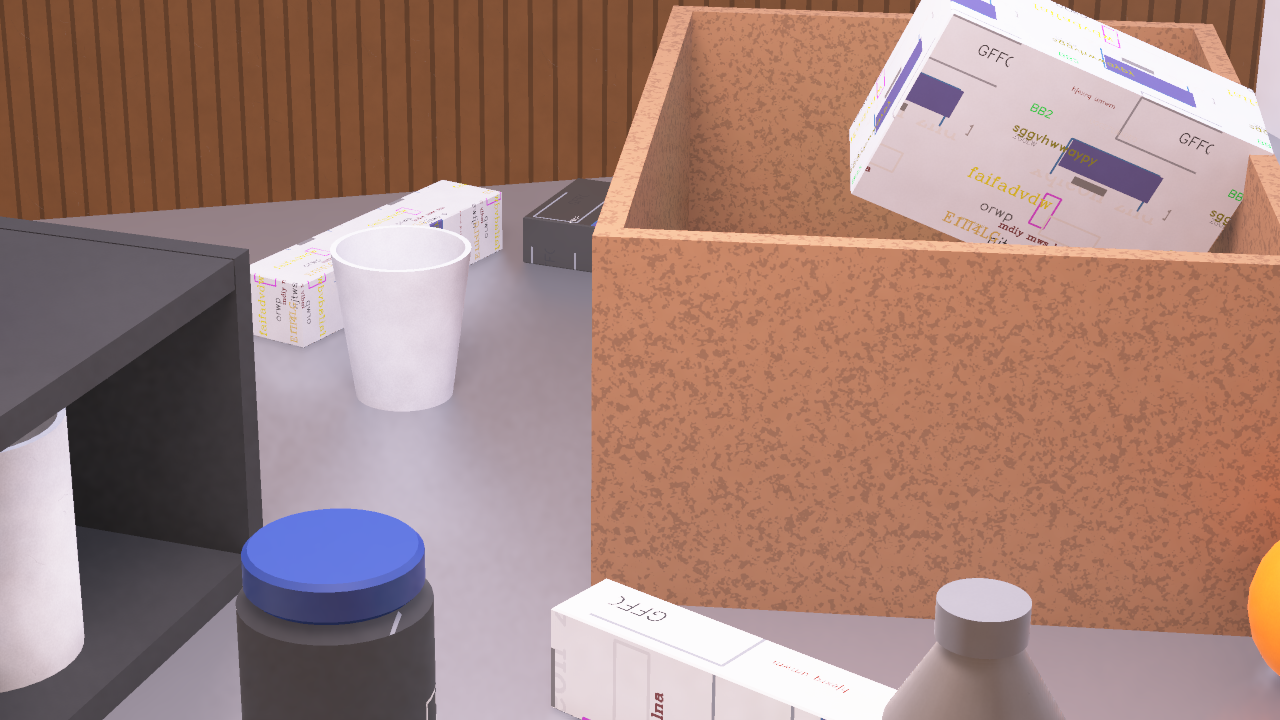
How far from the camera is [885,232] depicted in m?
1.423

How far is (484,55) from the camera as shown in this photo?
3.625 metres

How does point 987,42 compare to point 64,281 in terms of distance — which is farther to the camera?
point 987,42

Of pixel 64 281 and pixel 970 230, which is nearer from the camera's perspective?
pixel 64 281

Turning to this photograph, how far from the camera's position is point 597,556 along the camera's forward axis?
1.083 m

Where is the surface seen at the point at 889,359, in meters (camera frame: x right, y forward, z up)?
(0.104, 1.036, 0.000)

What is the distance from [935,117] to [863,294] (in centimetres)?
15.2

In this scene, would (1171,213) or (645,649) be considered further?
(1171,213)

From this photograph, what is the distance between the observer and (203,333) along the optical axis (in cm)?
106.5

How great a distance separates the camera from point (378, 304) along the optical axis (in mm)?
1255

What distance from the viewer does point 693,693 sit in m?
0.950

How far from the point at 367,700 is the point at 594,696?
0.186 meters

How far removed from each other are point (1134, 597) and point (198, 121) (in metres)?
2.847

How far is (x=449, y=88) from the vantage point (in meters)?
3.652

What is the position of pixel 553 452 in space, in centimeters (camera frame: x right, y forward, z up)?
(-4.3, 123.9, -4.6)

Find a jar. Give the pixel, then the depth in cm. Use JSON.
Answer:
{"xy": [336, 620], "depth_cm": 80.5}

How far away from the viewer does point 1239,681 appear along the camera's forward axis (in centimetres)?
103.1

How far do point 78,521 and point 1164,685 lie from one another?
48.7 centimetres
